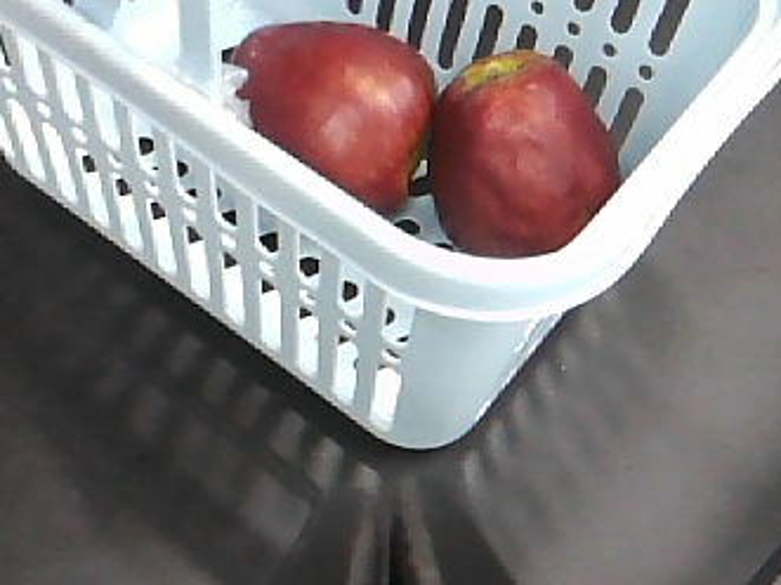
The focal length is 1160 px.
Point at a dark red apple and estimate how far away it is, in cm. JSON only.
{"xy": [338, 95], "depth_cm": 43.0}
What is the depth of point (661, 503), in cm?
42.6
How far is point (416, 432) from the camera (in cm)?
40.7
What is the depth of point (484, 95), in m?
0.420
